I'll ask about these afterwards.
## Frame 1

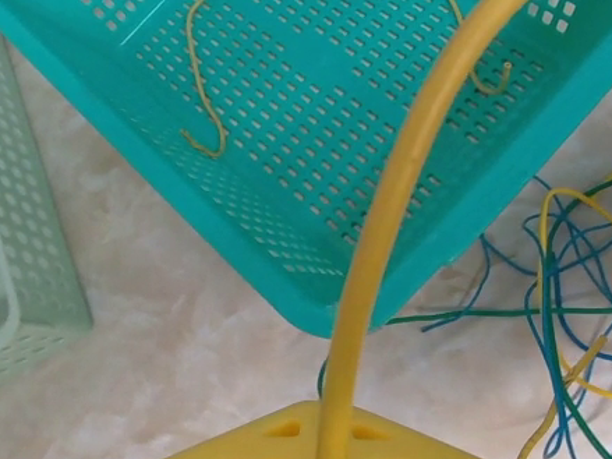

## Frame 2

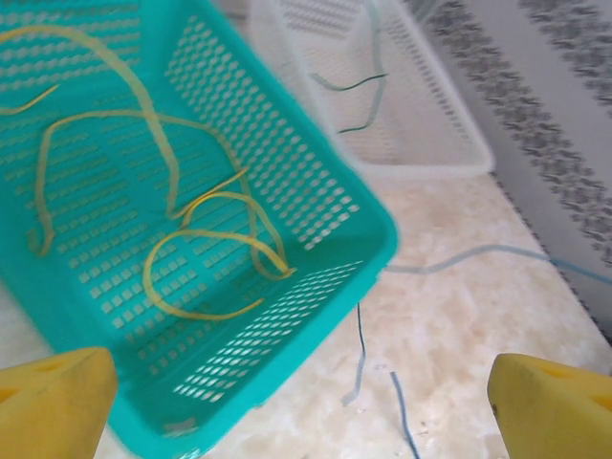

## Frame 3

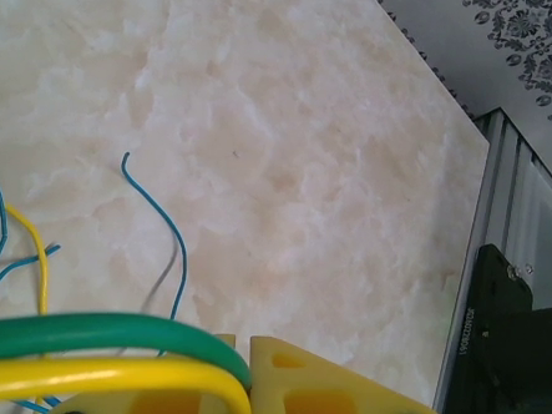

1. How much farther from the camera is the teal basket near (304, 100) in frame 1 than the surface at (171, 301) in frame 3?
145 millimeters.
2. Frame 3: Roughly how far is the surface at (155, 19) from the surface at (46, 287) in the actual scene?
173 millimeters.
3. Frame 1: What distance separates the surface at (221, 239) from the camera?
253 millimeters.
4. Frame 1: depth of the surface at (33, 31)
326 millimeters.
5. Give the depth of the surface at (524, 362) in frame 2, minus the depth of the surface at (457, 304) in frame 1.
-235 millimeters.
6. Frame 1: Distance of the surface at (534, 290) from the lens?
309 millimeters.
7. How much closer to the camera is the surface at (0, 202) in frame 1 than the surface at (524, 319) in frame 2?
192 millimeters.
